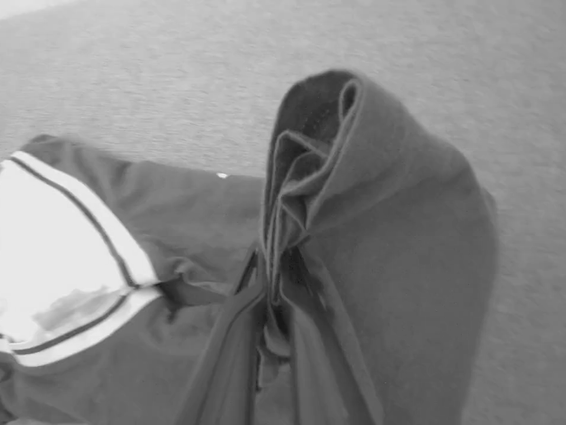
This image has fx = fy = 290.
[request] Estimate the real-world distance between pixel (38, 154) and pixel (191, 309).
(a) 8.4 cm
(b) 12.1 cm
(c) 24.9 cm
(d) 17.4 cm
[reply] (d) 17.4 cm
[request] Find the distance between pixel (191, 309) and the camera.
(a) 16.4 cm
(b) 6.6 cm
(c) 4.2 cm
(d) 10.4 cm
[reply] (a) 16.4 cm
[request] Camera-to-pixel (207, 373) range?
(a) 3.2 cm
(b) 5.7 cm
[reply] (b) 5.7 cm
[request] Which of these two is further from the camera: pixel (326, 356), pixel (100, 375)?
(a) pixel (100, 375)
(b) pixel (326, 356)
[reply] (a) pixel (100, 375)
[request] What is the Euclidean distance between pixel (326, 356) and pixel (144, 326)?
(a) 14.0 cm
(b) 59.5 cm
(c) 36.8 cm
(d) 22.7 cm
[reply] (a) 14.0 cm
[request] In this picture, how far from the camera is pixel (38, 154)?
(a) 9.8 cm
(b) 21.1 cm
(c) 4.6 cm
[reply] (b) 21.1 cm
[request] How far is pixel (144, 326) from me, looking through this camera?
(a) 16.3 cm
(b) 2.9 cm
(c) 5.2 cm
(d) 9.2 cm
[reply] (a) 16.3 cm
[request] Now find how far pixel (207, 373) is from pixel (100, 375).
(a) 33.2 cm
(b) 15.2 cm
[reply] (b) 15.2 cm
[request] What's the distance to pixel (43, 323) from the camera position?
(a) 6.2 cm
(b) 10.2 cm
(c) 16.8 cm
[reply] (c) 16.8 cm
